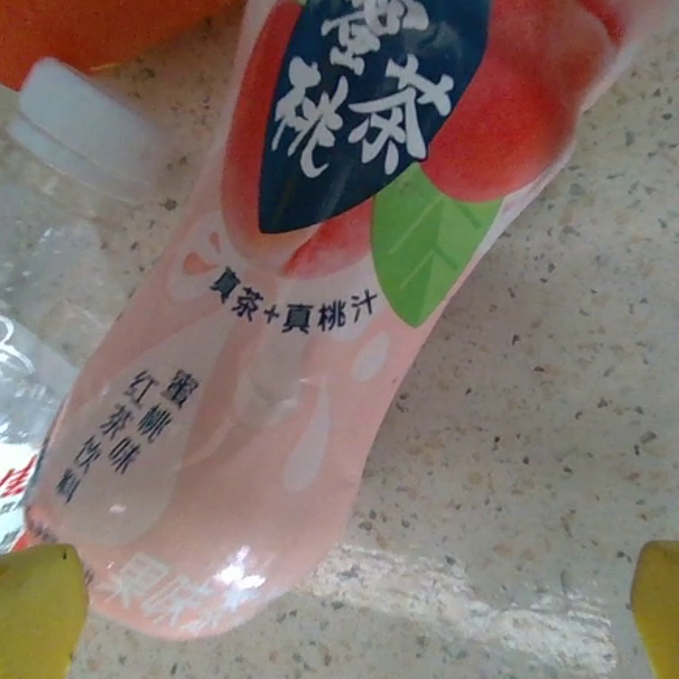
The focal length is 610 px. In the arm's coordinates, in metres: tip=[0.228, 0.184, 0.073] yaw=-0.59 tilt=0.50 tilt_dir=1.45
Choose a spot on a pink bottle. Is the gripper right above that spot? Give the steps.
Pink bottle: at (316, 313)
Going straight down, the gripper lands at: (415, 483)
Offset right in the picture ≈ -0.008 m
Offset up in the picture ≈ 0.040 m
Picture right, in the arm's axes = (cos(yaw), sin(yaw)) = (cos(-0.59), sin(-0.59)) = (0.831, -0.556)
Picture up, in the arm's axes = (-sin(yaw), cos(yaw)) = (0.556, 0.831)
Move = offset right × picture right + offset up × picture up = -0.008 × (0.831, -0.556) + 0.040 × (0.556, 0.831) = (0.016, 0.038) m
New position = tip + move = (0.228, 0.184) + (0.016, 0.038) = (0.244, 0.222) m
Distance to move = √(0.016² + 0.038²) = 0.041 m
Lined up (within 0.02 m)? 0.041 ≥ 0.02, so no
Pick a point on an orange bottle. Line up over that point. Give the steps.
Orange bottle: at (67, 7)
Going straight down, the gripper lands at: (415, 483)
Offset right in the picture ≈ -0.064 m
Offset up in the picture ≈ 0.105 m
Picture right, in the arm's axes = (cos(yaw), sin(yaw)) = (cos(-0.59), sin(-0.59)) = (0.831, -0.556)
Picture up, in the arm's axes = (-sin(yaw), cos(yaw)) = (0.556, 0.831)
Move = offset right × picture right + offset up × picture up = -0.064 × (0.831, -0.556) + 0.105 × (0.556, 0.831) = (0.005, 0.123) m
New position = tip + move = (0.228, 0.184) + (0.005, 0.123) = (0.233, 0.307) m
Distance to move = √(0.005² + 0.123²) = 0.123 m
Lined up before moving (within 0.02 m)? 0.123 ≥ 0.02, so no
